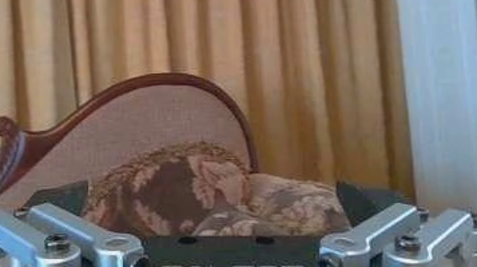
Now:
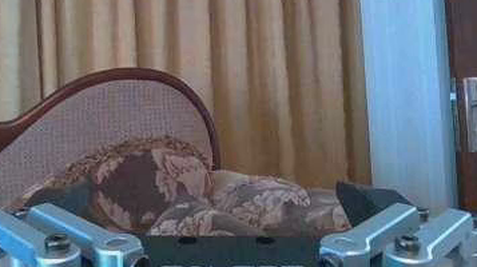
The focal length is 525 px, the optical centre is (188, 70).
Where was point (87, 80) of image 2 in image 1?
[121, 87]
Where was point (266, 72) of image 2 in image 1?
[301, 71]
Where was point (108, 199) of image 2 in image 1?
[146, 208]
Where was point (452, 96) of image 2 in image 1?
out of view
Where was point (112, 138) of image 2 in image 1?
[148, 145]
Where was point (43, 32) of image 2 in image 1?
[76, 39]
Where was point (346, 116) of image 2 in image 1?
[385, 113]
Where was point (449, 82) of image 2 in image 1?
out of view
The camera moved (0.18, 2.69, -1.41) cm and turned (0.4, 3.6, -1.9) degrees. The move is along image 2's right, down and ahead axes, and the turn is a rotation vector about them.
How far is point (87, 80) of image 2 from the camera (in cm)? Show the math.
Match in image 1: (121, 87)
Lens distortion: small
Without the rotation = (121, 87) rotated by (-0.4, -3.6, 1.9) degrees = (87, 88)
Shift in y = 88 - 80 = 8 px, too small to triangulate
Depth ~ 171.9 cm
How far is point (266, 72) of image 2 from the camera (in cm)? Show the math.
Match in image 1: (301, 71)
Lens distortion: small
Without the rotation = (301, 71) rotated by (-0.4, -3.6, 1.9) degrees = (267, 78)
Shift in y = 78 - 72 = 6 px, too small to triangulate
Depth ~ 249.3 cm
